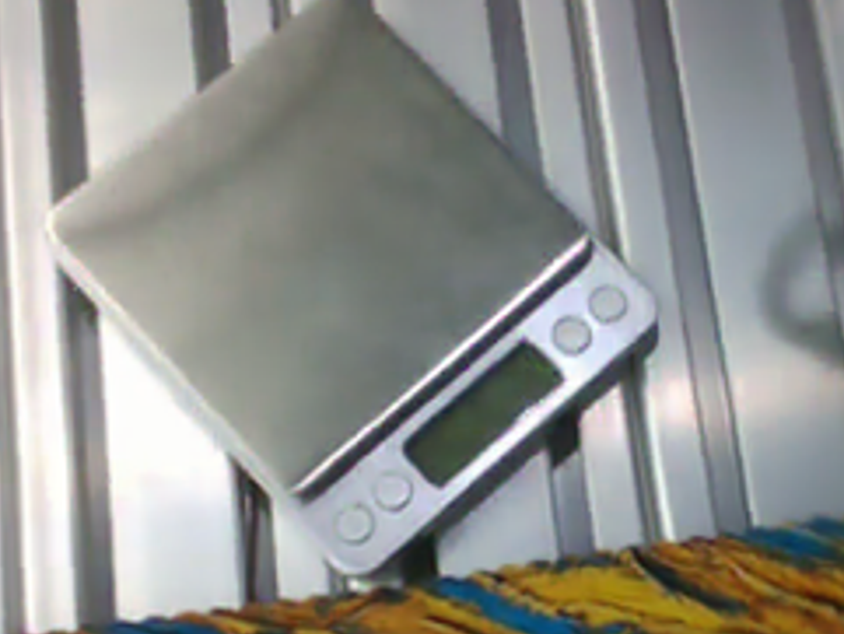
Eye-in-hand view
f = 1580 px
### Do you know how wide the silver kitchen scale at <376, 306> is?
12.4 cm

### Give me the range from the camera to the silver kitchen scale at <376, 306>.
39.1 cm

